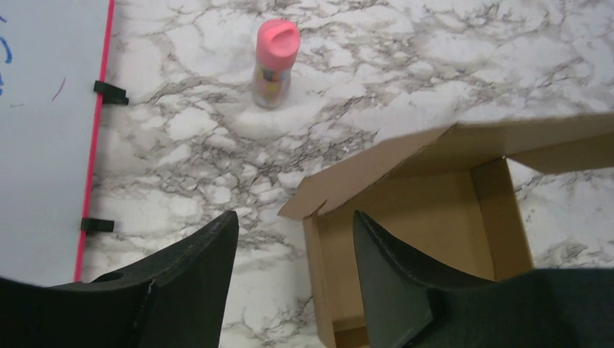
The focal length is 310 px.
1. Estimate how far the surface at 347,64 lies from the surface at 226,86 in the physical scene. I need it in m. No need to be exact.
0.18 metres.
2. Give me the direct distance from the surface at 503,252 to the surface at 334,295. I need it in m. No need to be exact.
0.23 metres.
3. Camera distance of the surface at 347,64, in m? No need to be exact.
0.45 metres.
